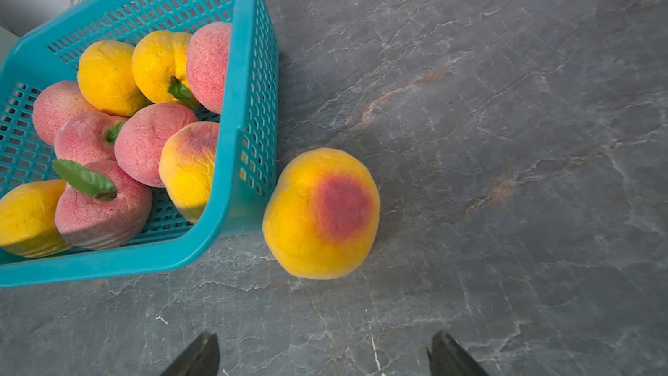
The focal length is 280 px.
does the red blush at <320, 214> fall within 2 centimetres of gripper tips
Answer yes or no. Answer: no
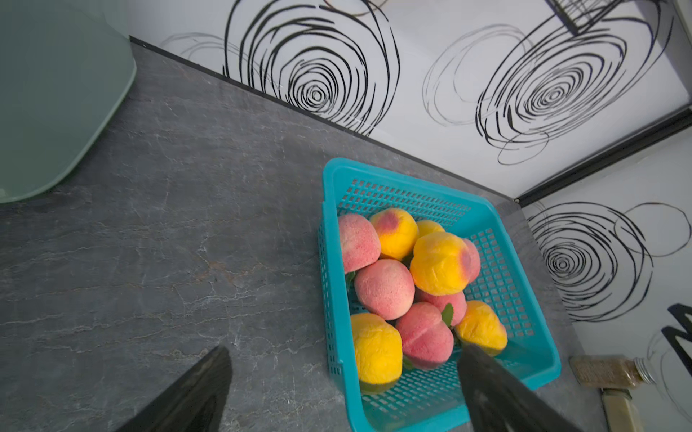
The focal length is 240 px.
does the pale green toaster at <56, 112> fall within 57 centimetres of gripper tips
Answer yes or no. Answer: yes
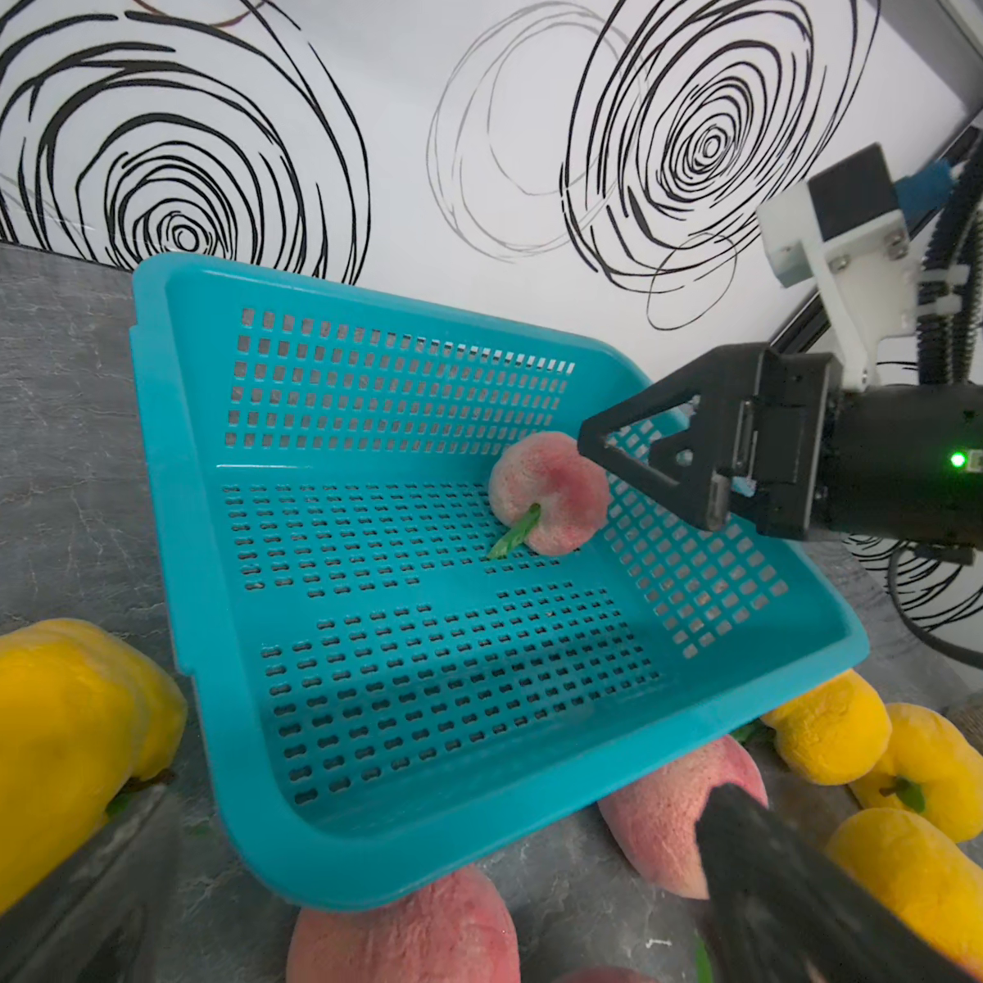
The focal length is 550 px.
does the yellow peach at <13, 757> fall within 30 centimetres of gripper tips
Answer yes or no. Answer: yes
